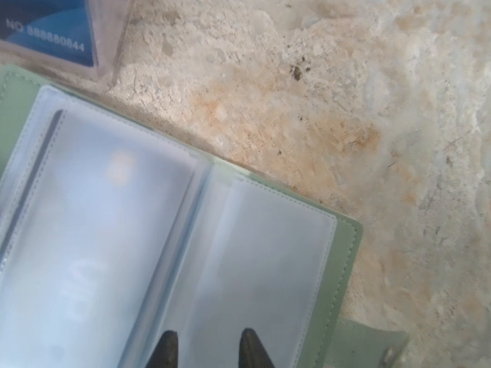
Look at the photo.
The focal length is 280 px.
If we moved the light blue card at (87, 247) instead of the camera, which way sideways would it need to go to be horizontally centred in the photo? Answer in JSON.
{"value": "right"}
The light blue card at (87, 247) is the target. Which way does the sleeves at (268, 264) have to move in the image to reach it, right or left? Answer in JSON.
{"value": "left"}
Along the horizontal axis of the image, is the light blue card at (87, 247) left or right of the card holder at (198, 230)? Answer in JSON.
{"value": "left"}
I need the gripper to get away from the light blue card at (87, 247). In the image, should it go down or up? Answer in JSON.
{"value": "down"}
